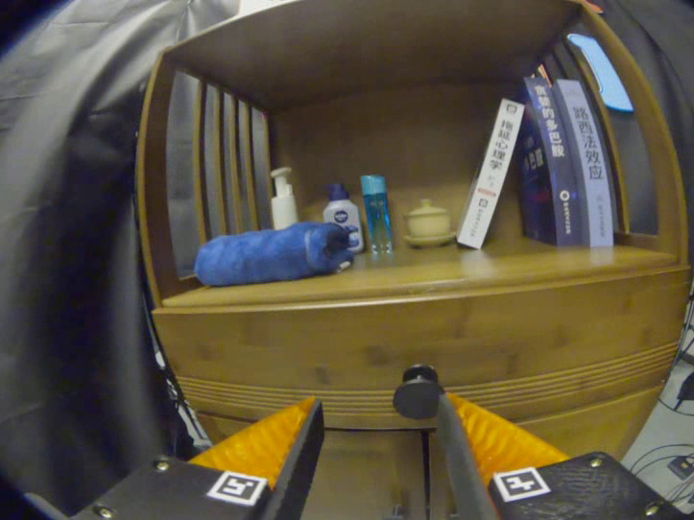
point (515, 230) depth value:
0.517 meters
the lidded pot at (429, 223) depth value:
0.467 meters
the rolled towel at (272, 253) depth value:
0.329 meters
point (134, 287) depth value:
0.624 meters
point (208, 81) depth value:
0.407 meters
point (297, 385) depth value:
0.263 meters
